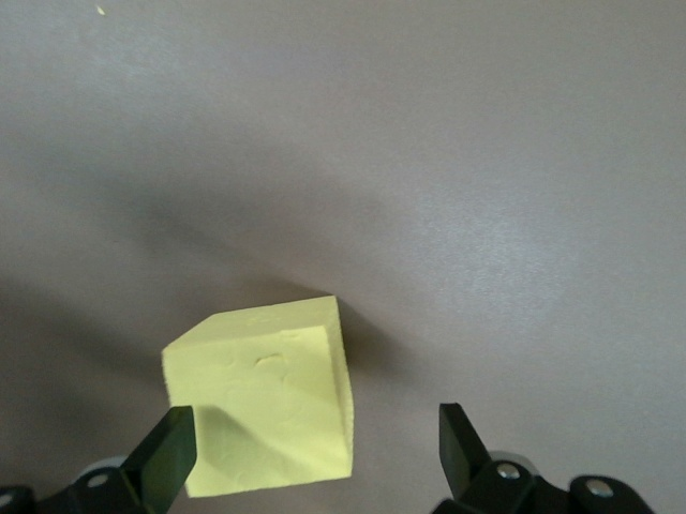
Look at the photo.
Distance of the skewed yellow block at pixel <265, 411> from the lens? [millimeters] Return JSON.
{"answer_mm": 152}
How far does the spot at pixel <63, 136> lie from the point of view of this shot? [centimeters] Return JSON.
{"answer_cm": 19.9}
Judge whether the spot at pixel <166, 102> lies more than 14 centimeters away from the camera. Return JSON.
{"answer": true}
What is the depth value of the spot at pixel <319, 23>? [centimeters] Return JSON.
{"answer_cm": 19.2}
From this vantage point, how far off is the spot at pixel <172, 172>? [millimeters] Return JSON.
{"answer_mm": 200}
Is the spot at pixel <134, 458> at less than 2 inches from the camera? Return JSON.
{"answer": false}
